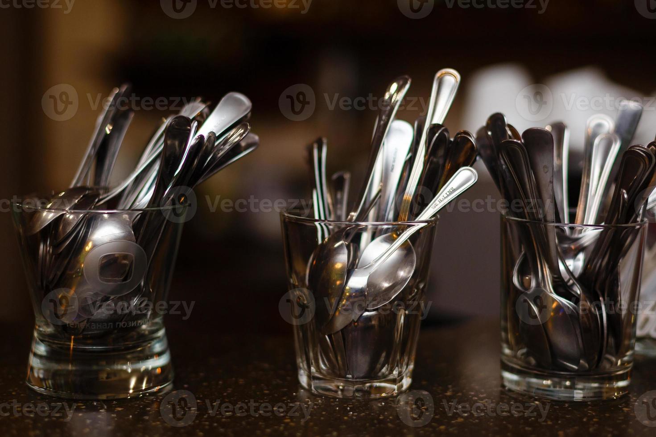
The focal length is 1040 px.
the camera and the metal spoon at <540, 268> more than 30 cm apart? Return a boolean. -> True
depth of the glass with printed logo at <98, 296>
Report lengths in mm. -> Approximately 507 mm.
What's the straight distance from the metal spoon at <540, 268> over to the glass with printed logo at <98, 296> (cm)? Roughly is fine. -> Just about 22 cm.
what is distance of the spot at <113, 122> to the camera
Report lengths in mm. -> Looks like 579 mm.
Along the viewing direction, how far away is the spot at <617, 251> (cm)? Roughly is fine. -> I'd say 53 cm.
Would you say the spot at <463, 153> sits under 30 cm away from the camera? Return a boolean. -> False
